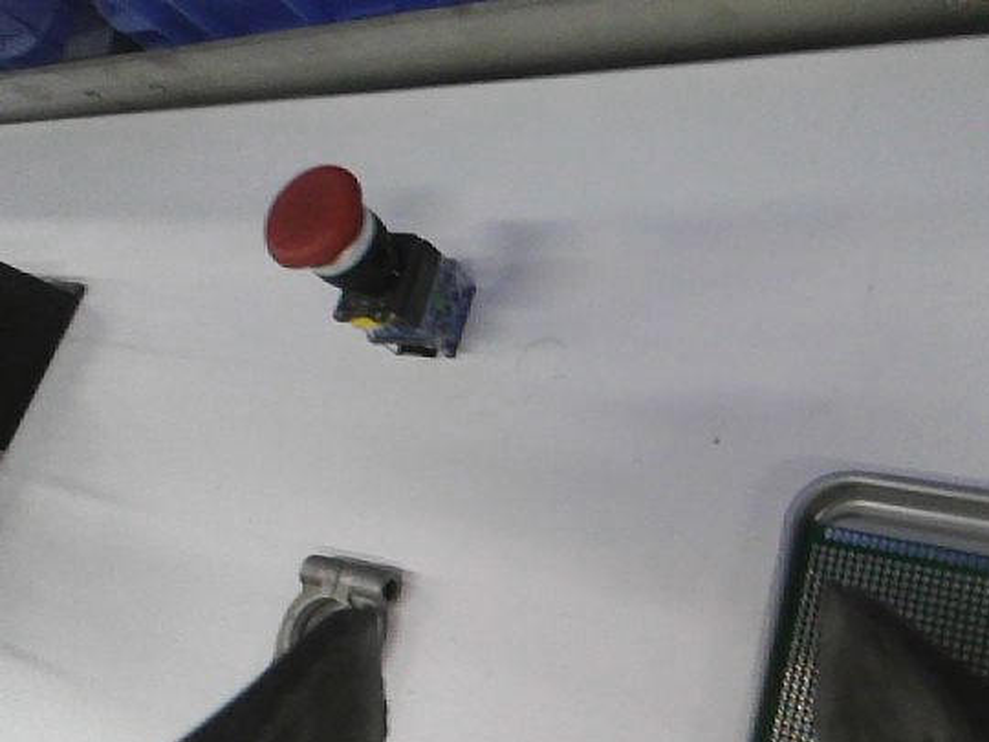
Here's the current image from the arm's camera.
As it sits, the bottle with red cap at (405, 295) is 8 cm tall.
